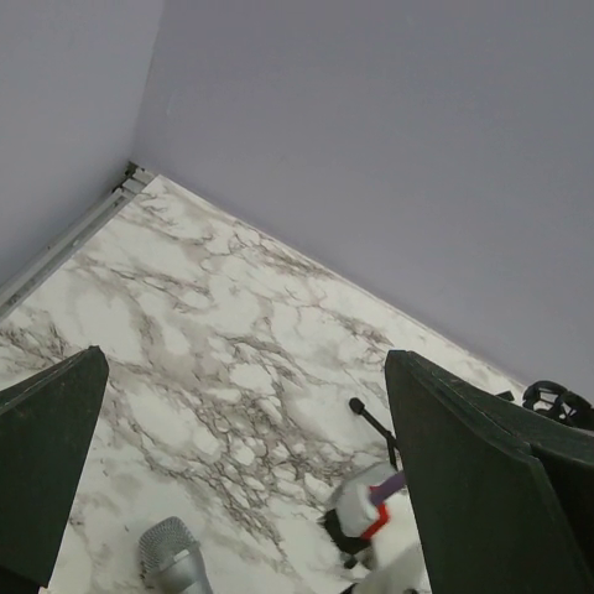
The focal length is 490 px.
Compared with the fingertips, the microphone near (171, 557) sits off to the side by 0.073 m to the left.
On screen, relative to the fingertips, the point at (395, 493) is lower.
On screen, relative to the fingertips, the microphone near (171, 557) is lower.
